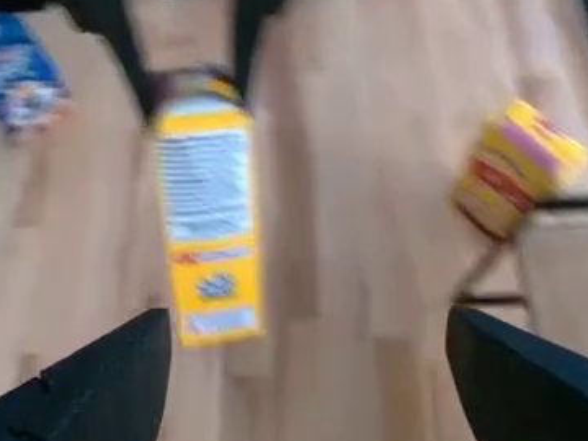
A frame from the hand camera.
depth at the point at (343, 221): 512 mm
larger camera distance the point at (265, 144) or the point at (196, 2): the point at (196, 2)
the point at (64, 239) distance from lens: 502 mm
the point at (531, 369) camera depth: 78 mm
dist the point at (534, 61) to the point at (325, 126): 247 mm
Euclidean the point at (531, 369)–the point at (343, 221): 435 mm
